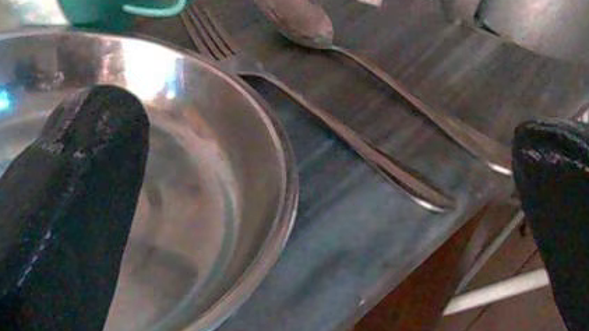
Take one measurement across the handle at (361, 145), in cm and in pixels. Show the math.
Actual size: about 11.0 cm
Endpoints: (264, 72), (447, 210)
Apparent size = sqrt((447 - 264)^2 + (210 - 72)^2) = 229 px
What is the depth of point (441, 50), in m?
0.353
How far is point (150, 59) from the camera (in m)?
0.239
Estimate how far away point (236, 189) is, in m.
0.211
